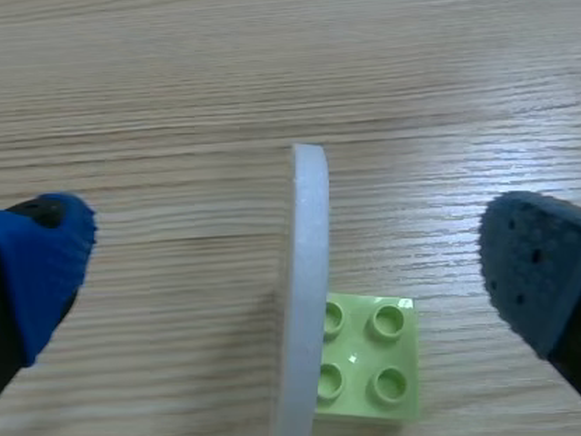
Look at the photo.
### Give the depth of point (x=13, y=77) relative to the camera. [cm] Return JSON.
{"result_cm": 20.9}

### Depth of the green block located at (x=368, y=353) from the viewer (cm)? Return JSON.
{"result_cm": 15.8}

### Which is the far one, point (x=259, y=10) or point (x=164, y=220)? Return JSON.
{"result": "point (x=259, y=10)"}

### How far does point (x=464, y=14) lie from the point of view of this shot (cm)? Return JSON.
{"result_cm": 20.9}

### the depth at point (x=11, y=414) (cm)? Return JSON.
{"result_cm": 16.3}

